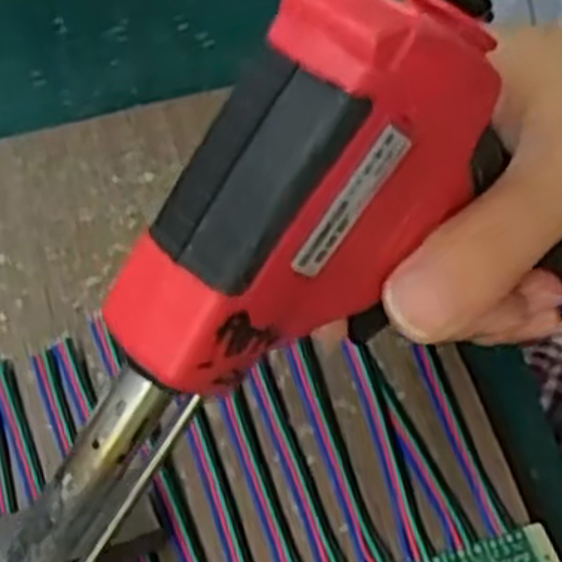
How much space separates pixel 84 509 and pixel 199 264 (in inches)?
2.40

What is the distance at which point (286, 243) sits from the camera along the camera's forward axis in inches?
8.07

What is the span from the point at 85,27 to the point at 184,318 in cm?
25.5

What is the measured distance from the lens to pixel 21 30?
0.421 metres

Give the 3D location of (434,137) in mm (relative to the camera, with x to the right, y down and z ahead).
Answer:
(30, -28, 219)

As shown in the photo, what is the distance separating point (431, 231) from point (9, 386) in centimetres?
13.7

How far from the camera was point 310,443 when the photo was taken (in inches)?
11.94

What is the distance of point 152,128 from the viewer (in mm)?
360

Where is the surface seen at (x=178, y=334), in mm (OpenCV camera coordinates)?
(-20, 11, 204)

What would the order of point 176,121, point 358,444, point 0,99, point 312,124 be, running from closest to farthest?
point 312,124 → point 358,444 → point 176,121 → point 0,99

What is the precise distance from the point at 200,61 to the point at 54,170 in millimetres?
94

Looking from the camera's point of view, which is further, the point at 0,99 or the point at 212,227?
the point at 0,99

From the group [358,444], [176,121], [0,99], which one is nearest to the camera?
[358,444]

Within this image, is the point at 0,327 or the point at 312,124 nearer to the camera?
the point at 312,124

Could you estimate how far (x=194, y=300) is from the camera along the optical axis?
203 millimetres

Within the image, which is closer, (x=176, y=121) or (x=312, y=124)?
(x=312, y=124)

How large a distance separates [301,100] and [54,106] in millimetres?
232

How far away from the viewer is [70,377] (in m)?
0.306

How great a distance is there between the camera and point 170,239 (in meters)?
0.208

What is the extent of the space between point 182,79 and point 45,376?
0.154m

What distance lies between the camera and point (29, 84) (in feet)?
1.346

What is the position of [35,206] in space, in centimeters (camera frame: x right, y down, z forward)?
(-8.1, -2.4, 34.2)

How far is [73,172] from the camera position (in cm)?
34.8
